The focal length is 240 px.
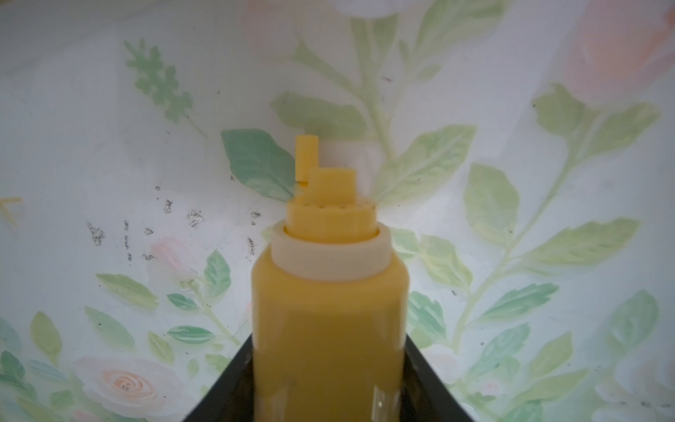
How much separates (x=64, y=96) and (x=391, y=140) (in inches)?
6.52

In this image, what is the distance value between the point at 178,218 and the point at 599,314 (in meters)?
0.268

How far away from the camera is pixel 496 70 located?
101 millimetres

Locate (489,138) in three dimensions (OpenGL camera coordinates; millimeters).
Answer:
(75, 29, -112)

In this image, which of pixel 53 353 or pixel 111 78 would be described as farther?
pixel 53 353

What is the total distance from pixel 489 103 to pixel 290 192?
0.338 ft

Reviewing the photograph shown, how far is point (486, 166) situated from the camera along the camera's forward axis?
0.385 feet

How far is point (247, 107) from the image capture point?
4.50 inches

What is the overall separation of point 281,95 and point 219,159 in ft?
0.153

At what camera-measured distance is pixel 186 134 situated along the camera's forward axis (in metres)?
0.122

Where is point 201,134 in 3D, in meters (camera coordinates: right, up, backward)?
(-0.066, 0.034, -0.121)

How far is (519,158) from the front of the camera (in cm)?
11.5

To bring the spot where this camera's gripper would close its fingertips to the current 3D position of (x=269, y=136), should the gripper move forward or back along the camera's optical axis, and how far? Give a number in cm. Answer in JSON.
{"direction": "forward", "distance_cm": 2.4}

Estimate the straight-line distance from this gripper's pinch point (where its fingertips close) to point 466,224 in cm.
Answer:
9.2

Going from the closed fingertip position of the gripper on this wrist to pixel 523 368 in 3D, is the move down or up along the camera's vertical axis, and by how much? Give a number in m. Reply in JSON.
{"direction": "down", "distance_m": 0.063}

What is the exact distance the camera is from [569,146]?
11.1 cm

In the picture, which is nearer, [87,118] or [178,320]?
[87,118]

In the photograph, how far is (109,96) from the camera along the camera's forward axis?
117 mm

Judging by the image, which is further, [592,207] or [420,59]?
[592,207]

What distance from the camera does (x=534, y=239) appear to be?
0.431 ft

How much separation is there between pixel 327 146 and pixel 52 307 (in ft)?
0.815

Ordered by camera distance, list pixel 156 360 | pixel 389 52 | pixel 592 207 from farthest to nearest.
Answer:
1. pixel 156 360
2. pixel 592 207
3. pixel 389 52

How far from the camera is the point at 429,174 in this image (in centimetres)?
12.1

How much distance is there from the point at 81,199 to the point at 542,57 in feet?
0.818

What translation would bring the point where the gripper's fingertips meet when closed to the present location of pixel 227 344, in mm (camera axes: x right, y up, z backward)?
(-81, -53, -91)

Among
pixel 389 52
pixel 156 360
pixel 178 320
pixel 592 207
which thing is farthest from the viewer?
pixel 156 360

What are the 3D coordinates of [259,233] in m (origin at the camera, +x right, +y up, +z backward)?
(-0.043, -0.016, -0.143)
